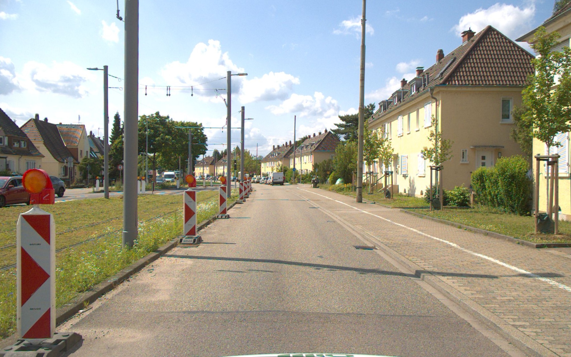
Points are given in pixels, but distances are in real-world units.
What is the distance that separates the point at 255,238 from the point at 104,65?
84.6 ft

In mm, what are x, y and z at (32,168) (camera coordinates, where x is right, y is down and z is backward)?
(-32377, -854, -60286)

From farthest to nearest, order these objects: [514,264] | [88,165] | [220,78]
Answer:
[88,165], [220,78], [514,264]

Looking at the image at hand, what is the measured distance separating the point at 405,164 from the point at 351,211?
51.9 ft

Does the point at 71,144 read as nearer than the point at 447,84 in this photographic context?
No

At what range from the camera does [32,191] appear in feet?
82.9

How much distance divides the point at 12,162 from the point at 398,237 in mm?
56274

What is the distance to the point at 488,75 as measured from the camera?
91.5ft

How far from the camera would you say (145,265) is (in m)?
8.02

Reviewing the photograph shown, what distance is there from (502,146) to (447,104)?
380cm

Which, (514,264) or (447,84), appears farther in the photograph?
(447,84)

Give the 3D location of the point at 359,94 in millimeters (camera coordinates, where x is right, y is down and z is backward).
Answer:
(3972, -4414, -27548)

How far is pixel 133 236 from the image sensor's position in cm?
954

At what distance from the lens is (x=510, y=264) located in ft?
26.5

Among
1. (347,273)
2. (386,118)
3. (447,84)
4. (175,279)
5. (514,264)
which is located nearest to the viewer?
(175,279)

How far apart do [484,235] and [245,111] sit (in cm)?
5035

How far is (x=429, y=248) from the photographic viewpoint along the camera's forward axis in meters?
9.90

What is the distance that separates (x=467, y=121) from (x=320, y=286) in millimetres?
23721

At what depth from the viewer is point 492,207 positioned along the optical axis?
20.0m

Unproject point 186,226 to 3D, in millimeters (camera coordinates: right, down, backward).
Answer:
(-2860, 1345, -13218)

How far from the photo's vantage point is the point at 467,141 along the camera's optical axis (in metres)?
27.1

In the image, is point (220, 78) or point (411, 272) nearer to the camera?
point (411, 272)

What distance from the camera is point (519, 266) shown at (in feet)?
25.9
